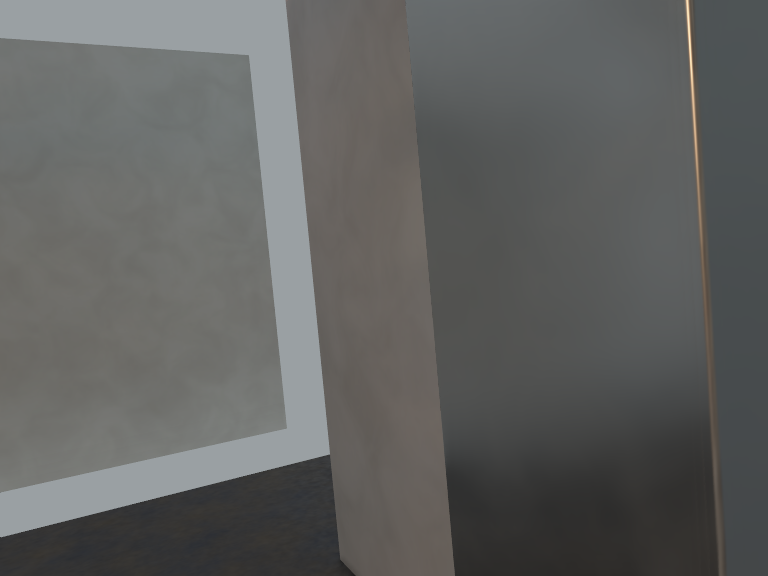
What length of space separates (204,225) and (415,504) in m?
3.60

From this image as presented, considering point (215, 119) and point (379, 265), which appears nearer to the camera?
point (379, 265)

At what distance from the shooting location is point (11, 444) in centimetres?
453.0

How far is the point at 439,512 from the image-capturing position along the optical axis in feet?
6.91

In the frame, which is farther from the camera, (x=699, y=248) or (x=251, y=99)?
(x=251, y=99)

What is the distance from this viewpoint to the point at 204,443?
16.997 feet

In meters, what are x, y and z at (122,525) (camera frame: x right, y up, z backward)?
(-1.603, -1.456, -3.708)

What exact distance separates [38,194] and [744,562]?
5.25 m

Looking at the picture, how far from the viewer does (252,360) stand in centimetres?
536.4

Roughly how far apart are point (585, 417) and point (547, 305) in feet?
0.13

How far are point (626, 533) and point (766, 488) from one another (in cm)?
4.3

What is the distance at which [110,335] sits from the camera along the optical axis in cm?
483.3

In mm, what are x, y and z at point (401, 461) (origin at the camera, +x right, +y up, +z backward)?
(67, -667, -2324)

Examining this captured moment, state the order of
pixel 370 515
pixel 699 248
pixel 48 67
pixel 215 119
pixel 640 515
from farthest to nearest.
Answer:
pixel 215 119 > pixel 48 67 > pixel 370 515 > pixel 640 515 > pixel 699 248

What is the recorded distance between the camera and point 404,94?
2.01m

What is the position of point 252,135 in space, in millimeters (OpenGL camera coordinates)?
(-1161, 1347, -5342)

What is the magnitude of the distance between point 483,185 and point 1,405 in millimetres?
5225

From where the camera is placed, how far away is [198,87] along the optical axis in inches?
201.76

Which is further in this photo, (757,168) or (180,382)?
(180,382)

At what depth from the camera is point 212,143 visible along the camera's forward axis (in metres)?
5.18

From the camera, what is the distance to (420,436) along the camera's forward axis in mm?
2169

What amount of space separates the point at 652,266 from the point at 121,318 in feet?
17.02

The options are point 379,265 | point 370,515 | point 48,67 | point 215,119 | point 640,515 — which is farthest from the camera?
point 215,119
